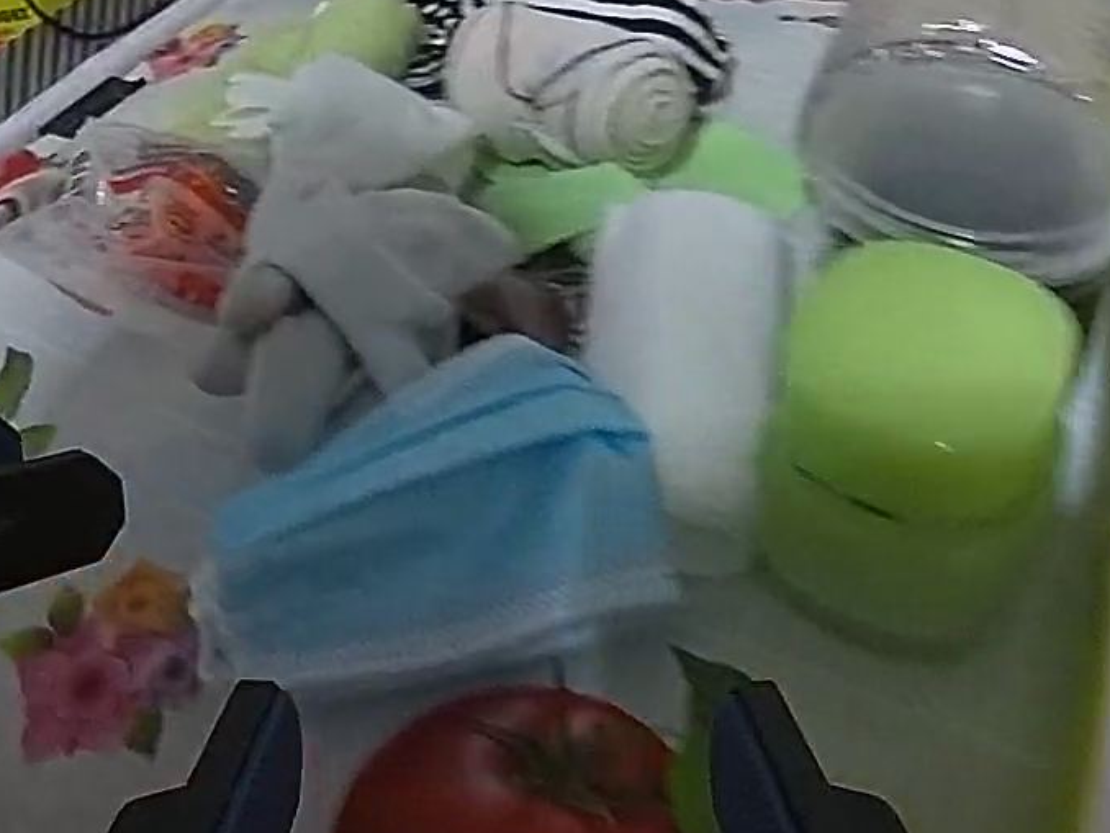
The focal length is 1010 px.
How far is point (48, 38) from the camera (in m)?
0.48
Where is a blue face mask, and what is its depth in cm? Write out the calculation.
Pixel: (480, 517)
Edge pixels: (217, 640), (647, 439)
Size in the image = √((647 - 217)² + (640 - 439)²) = 475 px
Physical size ≈ 8.8 cm
Depth = focal length × physical size / size in the image = 1010 × 8.8 / 475 = 18.7 cm
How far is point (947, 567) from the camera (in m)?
0.15
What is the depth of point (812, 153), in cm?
19.8
